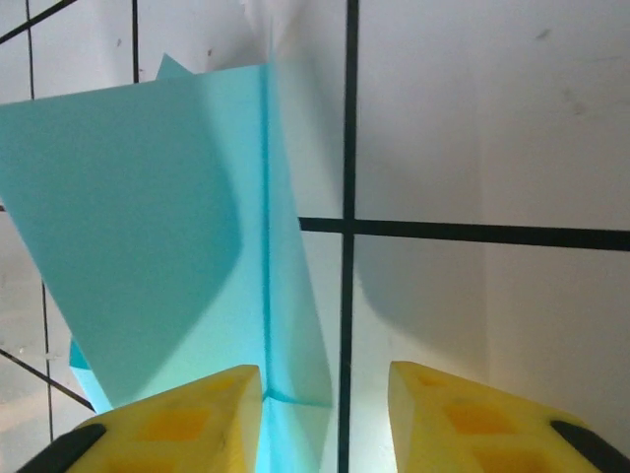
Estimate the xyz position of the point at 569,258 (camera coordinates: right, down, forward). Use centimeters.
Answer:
(5.2, 0.4, 7.8)

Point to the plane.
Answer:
(168, 228)

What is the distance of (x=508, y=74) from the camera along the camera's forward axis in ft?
0.269

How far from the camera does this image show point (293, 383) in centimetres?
12.2

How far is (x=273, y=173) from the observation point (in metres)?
0.120

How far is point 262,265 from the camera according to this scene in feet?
0.404

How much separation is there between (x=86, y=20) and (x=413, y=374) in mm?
203

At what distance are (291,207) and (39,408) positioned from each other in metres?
0.233

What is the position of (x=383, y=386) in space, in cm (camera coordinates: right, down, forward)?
(1.9, 3.9, 10.4)

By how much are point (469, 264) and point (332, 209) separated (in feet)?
0.129

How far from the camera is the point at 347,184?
0.106 meters

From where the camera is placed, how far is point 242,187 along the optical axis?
117mm

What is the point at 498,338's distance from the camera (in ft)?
0.286

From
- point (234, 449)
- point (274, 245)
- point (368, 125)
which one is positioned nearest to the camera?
point (234, 449)

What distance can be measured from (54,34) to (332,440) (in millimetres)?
226

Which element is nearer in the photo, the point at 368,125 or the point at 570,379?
the point at 570,379

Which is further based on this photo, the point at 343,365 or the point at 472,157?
the point at 343,365

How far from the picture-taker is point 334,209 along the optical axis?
0.357 ft
